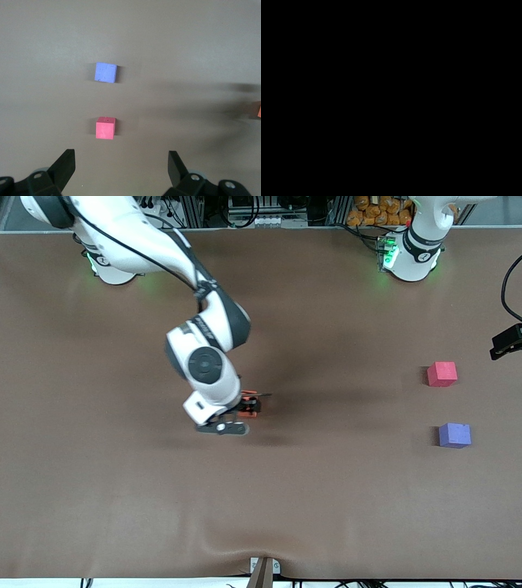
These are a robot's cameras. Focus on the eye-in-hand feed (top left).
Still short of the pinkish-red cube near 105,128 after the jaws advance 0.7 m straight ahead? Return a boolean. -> False
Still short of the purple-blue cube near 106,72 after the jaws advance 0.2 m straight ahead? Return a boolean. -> True
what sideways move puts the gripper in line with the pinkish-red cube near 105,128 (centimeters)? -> 7.9 cm to the left, more or less.
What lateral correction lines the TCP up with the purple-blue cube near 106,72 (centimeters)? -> It's 7.1 cm to the left.
